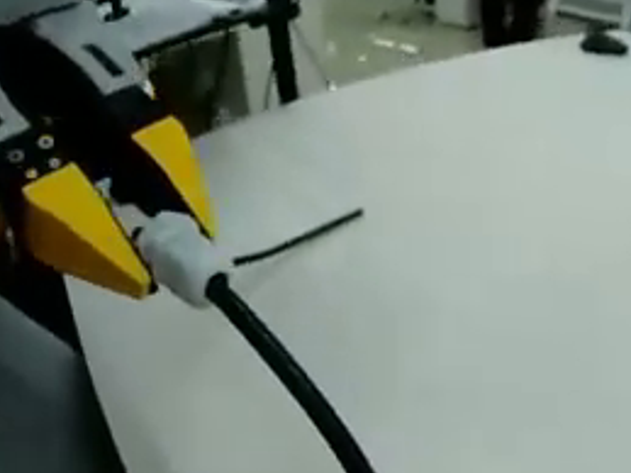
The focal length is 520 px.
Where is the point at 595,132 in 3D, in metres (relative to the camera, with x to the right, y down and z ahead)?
(0.324, -0.132, 0.539)

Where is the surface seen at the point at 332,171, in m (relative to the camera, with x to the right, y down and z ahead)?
(0.016, -0.065, 0.520)

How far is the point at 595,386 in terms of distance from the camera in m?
0.261

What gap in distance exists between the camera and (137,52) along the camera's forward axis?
1.839ft

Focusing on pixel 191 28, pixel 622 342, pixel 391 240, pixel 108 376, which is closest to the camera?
pixel 622 342

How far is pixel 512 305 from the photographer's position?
1.078 feet

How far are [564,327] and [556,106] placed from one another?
16.47 inches

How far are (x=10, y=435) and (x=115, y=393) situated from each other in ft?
0.274

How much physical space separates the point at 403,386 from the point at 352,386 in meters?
0.030

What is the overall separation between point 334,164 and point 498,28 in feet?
11.429

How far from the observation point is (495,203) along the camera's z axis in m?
0.434

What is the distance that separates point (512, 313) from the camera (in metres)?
0.322

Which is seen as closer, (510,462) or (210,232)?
(210,232)

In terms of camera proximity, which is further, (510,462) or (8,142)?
(510,462)

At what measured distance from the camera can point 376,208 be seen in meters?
0.452

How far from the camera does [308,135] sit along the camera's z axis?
1.976ft

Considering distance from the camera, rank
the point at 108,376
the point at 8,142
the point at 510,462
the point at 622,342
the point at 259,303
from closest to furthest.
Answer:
the point at 8,142
the point at 510,462
the point at 622,342
the point at 108,376
the point at 259,303

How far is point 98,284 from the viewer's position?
145 mm

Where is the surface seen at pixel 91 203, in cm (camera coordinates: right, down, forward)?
(-6.9, -1.1, 14.7)

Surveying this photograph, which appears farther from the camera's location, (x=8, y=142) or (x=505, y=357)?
(x=505, y=357)

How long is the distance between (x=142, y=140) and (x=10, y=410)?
0.209 meters

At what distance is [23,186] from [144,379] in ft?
0.704

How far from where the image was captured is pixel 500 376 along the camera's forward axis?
281 millimetres
